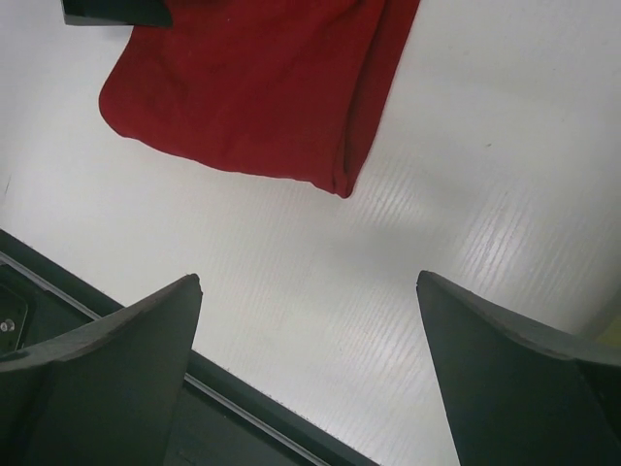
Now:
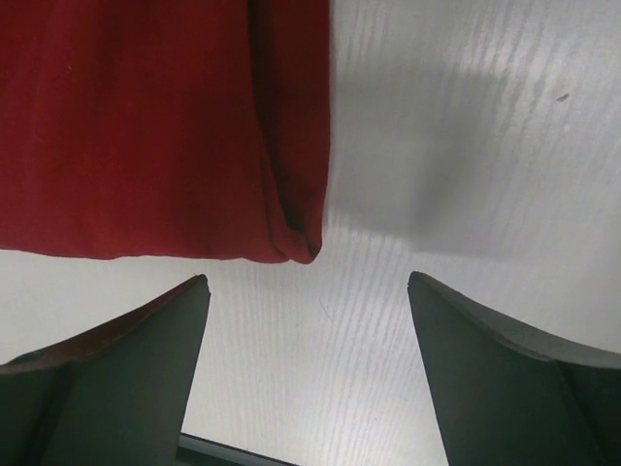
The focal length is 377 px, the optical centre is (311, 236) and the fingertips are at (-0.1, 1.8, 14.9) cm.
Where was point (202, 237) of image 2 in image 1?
[295, 160]
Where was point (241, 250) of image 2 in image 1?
[313, 176]
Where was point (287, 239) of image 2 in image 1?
[340, 176]
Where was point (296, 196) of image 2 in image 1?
[351, 158]
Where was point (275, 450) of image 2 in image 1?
[251, 374]
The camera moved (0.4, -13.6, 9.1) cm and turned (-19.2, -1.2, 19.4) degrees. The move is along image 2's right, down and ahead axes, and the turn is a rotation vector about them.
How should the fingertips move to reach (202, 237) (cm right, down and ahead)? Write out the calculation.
Same point in image 1: (295, 160)
Lens distortion: small
Corrected for the turn = (295, 160) rotated by (19.2, 1.2, -19.4) degrees = (250, 26)
Shift in y = 26 - 237 = -211 px
Pixels from centre = 26 - 236 = -210 px
Depth = (focal length · move down - pixels from centre · move ahead) / shift = (377 · (-13.6) - (-210) · 9.1) / (-211) = (-5127.2 - (-1911)) / (-211) = -3216.2 / (-211) = 15.2 cm
Right of the camera = (x - centre x) · depth / focal length = (202 - 311) · 15.2 / 377 = -4.4 cm
Down from the camera = (y - centre y) · depth / focal length = (237 - 236) · 15.2 / 377 = 0.0 cm
Offset = (right, down, depth) - fingertips = (-4.4, 0.0, 15.2) - (-0.1, 1.8, 14.9) = (-4.3, -1.8, 0.3) cm
Would the fingertips close on that exact spot? no
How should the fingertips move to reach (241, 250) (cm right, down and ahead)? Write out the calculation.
Same point in image 1: (313, 176)
Lens distortion: small
Corrected for the turn = (313, 176) rotated by (19.2, 1.2, -19.4) degrees = (276, 38)
Shift in y = 38 - 250 = -212 px
Pixels from centre = 38 - 236 = -198 px
Depth = (focal length · move down - pixels from centre · move ahead) / shift = (377 · (-13.6) - (-198) · 9.1) / (-212) = (-5127.2 - (-1801.8)) / (-212) = -3325.4 / (-212) = 15.7 cm
Right of the camera = (x - centre x) · depth / focal length = (241 - 311) · 15.7 / 377 = -2.9 cm
Down from the camera = (y - centre y) · depth / focal length = (250 - 236) · 15.7 / 377 = 0.6 cm
Offset = (right, down, depth) - fingertips = (-2.9, 0.6, 15.7) - (-0.1, 1.8, 14.9) = (-2.8, -1.2, 0.8) cm
Would the fingertips close on that exact spot? maybe
